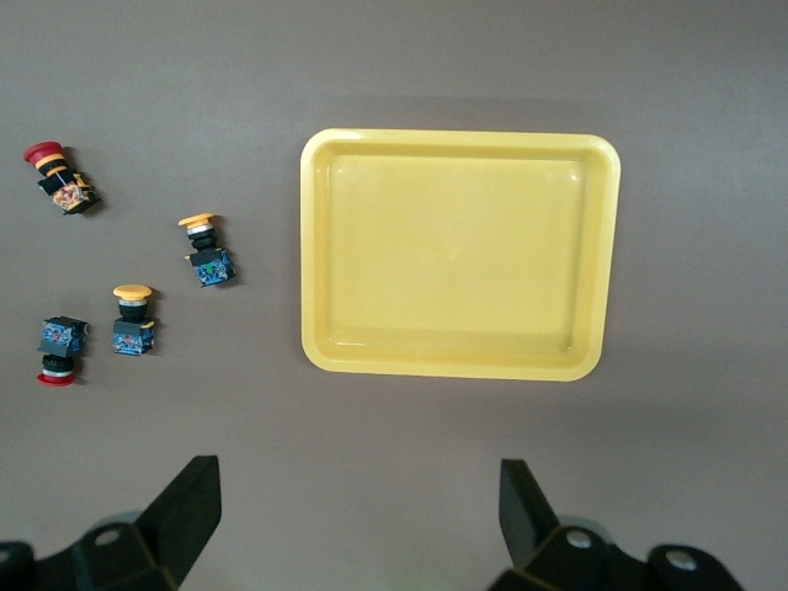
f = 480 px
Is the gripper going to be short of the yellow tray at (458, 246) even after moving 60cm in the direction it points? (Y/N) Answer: N
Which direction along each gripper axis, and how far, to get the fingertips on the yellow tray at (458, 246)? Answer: Go 8.3cm right, 7.3cm up and 37.9cm forward.
